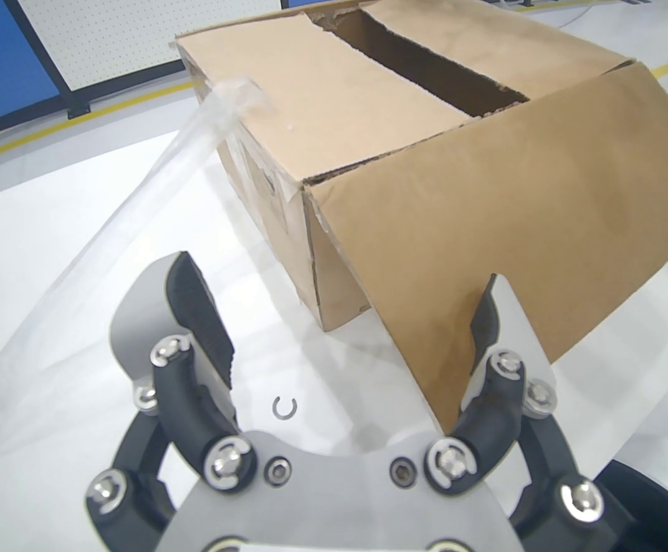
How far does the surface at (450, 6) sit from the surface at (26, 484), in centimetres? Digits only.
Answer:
56.6
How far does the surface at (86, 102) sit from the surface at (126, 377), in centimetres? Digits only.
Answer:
239.5
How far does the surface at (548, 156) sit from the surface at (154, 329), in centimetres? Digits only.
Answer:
20.0
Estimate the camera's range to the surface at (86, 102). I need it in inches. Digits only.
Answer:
70.2
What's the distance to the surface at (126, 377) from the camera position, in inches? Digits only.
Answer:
9.9
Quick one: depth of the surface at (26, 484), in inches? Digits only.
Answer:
8.3
